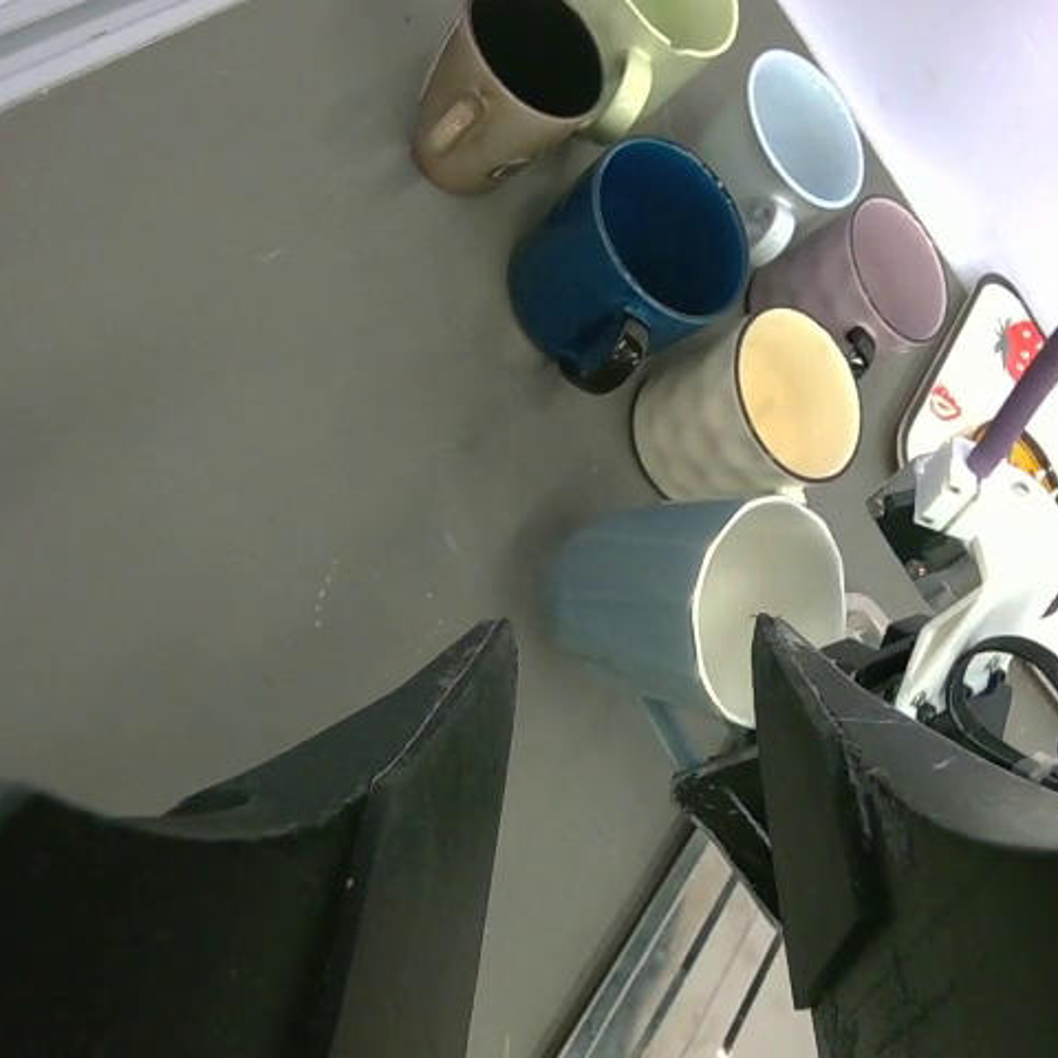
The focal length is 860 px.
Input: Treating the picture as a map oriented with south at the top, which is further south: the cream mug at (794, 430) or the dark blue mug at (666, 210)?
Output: The dark blue mug
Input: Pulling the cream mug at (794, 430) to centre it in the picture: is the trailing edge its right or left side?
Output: Right
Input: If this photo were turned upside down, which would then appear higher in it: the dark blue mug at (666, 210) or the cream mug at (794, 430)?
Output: The cream mug
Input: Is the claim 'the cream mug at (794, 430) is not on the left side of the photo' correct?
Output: Yes
